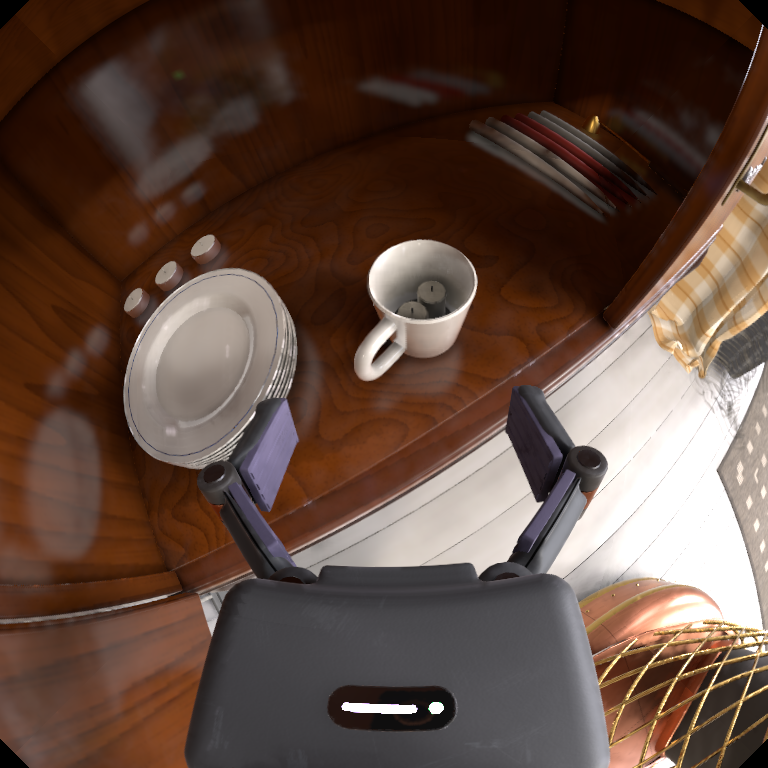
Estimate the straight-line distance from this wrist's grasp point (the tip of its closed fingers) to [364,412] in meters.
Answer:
0.10

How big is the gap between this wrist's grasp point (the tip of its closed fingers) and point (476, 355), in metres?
0.13

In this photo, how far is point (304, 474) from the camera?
8.89 inches

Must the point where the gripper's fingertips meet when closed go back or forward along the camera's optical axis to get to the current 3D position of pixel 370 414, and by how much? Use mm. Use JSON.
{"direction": "forward", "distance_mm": 101}

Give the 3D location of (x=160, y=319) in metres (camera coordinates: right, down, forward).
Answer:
(-0.220, -0.063, 0.251)

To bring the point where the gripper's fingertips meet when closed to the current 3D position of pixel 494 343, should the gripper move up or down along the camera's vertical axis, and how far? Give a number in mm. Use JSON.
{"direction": "up", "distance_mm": 46}

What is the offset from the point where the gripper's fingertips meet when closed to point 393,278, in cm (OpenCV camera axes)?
(0.0, -9.3, 9.4)

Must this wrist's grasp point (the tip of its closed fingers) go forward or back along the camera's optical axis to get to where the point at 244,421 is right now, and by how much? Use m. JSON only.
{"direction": "forward", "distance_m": 0.065}

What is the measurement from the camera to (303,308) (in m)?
0.28

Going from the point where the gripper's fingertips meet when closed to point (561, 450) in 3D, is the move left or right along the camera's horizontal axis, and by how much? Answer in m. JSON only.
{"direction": "right", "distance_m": 0.053}

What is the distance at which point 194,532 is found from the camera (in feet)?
0.71

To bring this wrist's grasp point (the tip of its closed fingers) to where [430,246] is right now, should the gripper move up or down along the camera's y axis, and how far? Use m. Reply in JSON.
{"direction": "up", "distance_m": 0.111}

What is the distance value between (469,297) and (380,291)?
6.7cm

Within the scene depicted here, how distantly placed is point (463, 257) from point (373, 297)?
68mm

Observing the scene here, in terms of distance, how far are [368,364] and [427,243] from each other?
97mm

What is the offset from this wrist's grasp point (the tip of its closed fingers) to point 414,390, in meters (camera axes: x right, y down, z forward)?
(0.016, -0.008, 0.103)

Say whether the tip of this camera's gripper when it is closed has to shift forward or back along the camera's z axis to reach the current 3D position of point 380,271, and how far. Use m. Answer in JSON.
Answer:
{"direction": "forward", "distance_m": 0.076}

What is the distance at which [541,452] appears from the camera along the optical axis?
96 millimetres

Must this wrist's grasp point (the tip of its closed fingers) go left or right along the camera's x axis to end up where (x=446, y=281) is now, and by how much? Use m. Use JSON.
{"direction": "right", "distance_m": 0.041}

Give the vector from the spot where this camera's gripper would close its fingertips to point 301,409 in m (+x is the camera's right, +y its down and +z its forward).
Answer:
(-0.072, 0.007, 0.109)
